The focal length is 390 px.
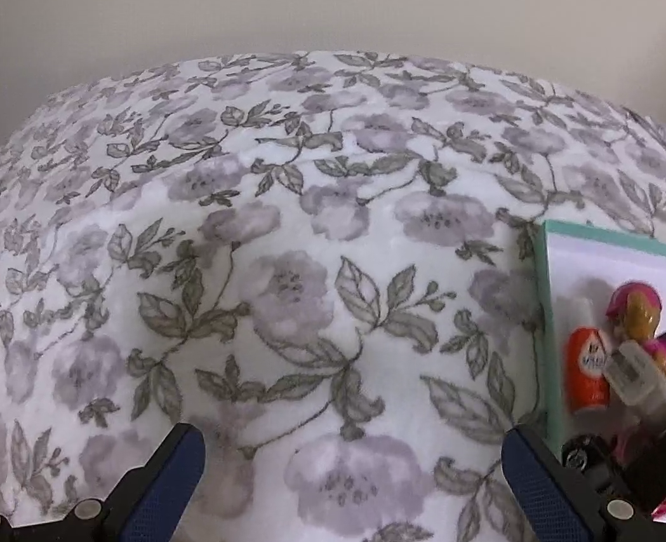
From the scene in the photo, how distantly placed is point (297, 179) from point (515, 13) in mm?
367

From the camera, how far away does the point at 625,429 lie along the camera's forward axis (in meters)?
0.17

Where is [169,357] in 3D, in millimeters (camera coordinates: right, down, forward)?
(-110, 55, 240)

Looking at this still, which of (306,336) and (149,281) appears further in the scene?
(149,281)

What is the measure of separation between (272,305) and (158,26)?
556mm

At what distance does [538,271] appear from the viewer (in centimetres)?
24.4

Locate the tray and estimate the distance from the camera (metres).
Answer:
(552, 332), 0.195 metres

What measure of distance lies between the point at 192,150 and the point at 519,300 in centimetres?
33.4

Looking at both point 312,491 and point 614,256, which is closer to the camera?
point 312,491

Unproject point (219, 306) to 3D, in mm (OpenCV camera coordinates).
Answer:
(-78, 23, 259)

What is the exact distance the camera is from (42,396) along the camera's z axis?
0.23m

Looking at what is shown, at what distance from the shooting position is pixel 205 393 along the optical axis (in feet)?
0.73

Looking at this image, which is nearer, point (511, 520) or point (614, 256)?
point (511, 520)

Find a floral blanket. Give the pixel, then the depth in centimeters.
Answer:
(258, 298), 26.0 centimeters

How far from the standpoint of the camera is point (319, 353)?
0.763 ft

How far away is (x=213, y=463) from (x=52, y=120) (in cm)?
66.5

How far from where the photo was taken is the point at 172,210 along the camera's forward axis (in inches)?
12.71

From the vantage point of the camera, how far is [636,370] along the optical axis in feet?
0.51

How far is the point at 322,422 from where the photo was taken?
0.681 feet
